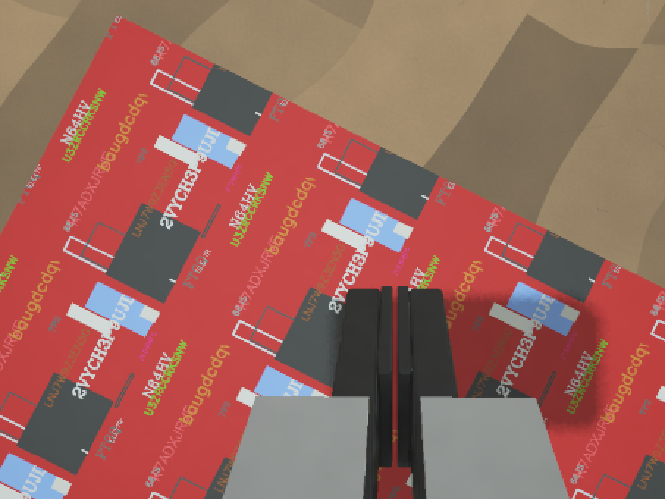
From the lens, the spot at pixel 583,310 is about 19.0 centimetres away.
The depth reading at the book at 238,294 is 19.5 centimetres.
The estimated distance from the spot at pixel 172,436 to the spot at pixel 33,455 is 4.1 centimetres.
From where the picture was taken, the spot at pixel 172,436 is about 19.3 centimetres away.
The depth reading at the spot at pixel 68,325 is 19.7 centimetres.
